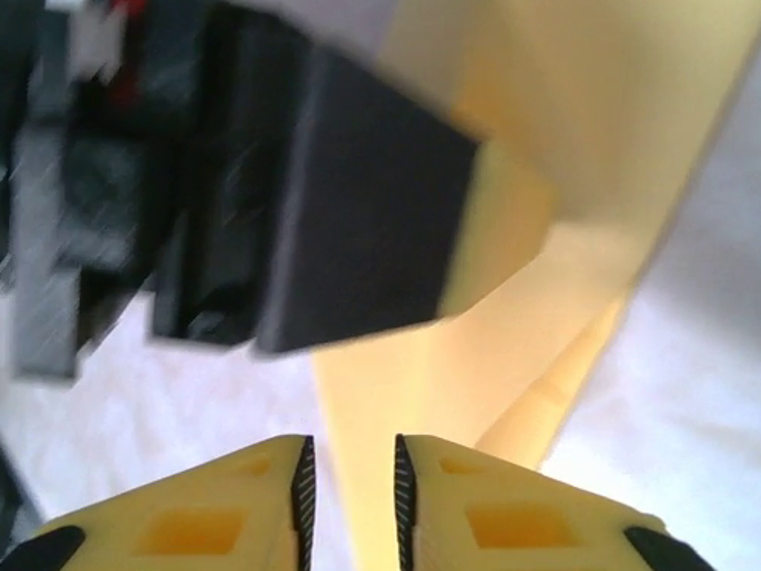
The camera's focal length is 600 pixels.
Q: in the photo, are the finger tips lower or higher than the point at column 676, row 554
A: higher
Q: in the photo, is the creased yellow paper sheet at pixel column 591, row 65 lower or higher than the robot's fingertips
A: higher
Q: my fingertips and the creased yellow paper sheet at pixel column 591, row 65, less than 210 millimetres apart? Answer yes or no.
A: yes
